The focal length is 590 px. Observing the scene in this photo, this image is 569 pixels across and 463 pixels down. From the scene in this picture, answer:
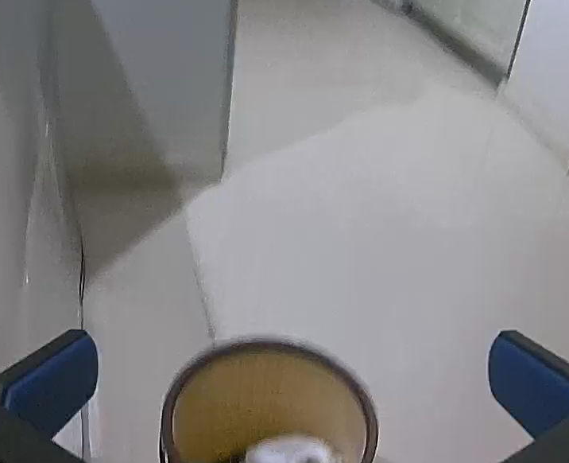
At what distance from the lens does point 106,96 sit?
1.245m

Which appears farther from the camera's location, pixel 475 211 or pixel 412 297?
pixel 475 211

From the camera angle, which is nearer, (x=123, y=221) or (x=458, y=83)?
(x=123, y=221)

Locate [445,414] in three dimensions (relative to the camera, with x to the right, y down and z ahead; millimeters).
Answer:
(282, 326, 989)

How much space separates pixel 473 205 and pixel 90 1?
1051 mm

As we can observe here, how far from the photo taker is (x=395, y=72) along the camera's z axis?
2.122m

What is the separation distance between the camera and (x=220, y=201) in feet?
4.624

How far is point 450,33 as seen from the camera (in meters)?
2.297

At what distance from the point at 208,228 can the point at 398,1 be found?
1858 millimetres

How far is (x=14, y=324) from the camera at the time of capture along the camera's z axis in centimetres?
52.6

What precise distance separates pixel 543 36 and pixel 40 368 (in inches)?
77.22

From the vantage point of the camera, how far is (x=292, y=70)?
2.034 metres

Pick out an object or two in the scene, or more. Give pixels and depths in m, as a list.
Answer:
- small yellow trash bin [269,414]: 0.814 m
- crumpled white tissue [291,461]: 0.745 m

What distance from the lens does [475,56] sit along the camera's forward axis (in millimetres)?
2207

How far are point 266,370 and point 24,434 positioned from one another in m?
0.706

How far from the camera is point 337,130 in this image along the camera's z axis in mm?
1731

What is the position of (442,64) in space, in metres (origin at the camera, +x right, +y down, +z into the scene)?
(0.628, -0.658, 2.242)

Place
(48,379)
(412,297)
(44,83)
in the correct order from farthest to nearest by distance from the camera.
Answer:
1. (412,297)
2. (44,83)
3. (48,379)
